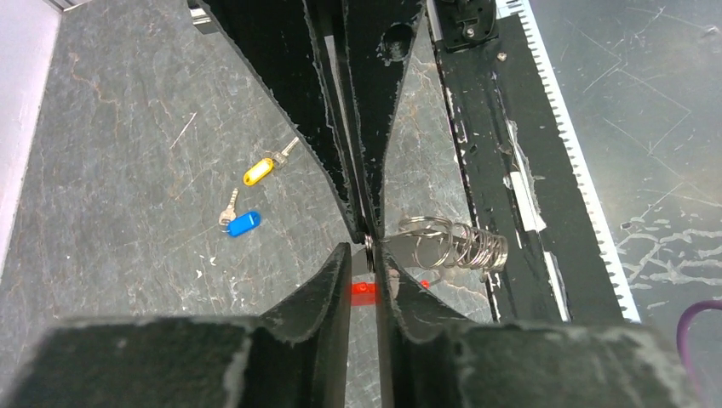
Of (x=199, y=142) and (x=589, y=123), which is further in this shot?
(x=199, y=142)

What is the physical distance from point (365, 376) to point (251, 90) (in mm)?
428

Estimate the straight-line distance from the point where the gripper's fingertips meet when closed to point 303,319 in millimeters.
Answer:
72

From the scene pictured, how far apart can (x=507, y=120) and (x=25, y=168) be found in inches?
30.51

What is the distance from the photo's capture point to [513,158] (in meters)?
0.421

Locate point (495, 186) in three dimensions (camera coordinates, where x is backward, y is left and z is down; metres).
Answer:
(-0.418, -0.147, -0.021)

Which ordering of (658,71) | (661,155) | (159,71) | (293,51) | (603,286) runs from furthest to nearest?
(159,71) > (658,71) > (661,155) > (603,286) > (293,51)

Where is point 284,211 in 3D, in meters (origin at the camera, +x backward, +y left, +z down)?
(-0.474, 0.106, 0.008)

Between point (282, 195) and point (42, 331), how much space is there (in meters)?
0.391

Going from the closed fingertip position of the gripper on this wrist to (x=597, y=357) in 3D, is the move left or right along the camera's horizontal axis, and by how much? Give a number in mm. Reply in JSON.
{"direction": "right", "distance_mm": 22}

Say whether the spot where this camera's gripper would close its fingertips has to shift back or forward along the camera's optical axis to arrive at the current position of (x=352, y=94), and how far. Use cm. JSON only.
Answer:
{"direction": "back", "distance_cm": 5.6}

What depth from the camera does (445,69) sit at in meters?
0.482

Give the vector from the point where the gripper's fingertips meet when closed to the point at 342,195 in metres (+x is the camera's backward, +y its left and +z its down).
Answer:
(0.031, 0.006, -0.022)

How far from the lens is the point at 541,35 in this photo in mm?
462

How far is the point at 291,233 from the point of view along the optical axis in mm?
462

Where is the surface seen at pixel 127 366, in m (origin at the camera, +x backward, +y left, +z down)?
(-0.031, 0.021, 0.014)

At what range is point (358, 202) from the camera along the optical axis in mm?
124

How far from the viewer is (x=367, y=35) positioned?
8.1 cm

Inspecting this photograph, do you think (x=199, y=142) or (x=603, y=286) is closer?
(x=603, y=286)

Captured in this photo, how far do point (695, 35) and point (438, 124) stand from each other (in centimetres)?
29.9

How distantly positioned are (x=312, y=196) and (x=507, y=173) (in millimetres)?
236

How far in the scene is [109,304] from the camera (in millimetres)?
495

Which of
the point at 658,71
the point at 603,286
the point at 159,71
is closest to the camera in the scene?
the point at 603,286

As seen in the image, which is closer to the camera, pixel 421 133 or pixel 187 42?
pixel 421 133

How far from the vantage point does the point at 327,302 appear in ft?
0.294

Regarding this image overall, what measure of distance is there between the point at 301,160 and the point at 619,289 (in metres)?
0.387

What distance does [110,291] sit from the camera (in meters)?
0.502
